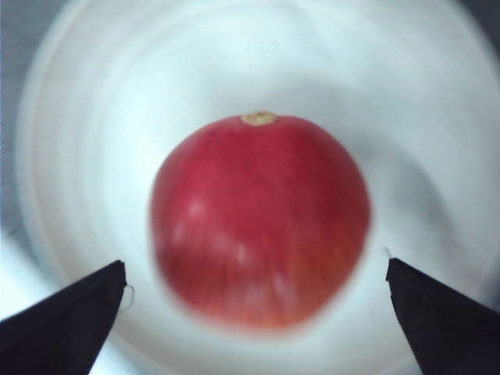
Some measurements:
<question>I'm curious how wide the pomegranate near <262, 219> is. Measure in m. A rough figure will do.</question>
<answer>0.07 m</answer>
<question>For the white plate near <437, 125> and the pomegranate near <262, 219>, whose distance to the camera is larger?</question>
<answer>The white plate</answer>
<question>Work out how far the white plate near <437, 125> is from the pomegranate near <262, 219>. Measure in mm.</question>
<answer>93 mm</answer>
